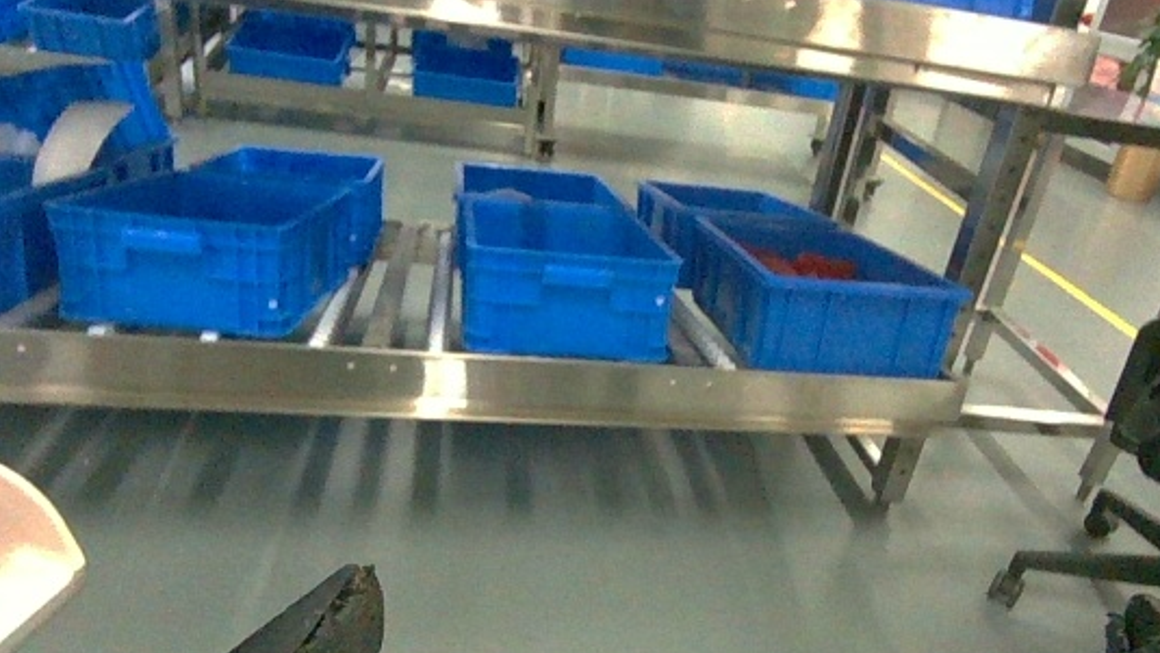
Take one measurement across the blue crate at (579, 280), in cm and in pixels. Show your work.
True span: about 31.4 cm
Edge pixels: (464, 273), (672, 286)
Span in the image = sqrt((672 - 464)^2 + (286 - 273)^2) = 208 px
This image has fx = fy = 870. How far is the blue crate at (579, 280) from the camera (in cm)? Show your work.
Distance from the camera = focal length * true span / span in the image = 870 * 31.4 / 208 = 131.3 cm
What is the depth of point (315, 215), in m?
1.389
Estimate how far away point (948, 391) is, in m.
1.457
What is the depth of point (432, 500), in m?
1.517
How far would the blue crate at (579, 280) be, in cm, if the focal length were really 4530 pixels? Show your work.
Distance from the camera = focal length * true span / span in the image = 4530 * 31.4 / 208 = 683.9 cm
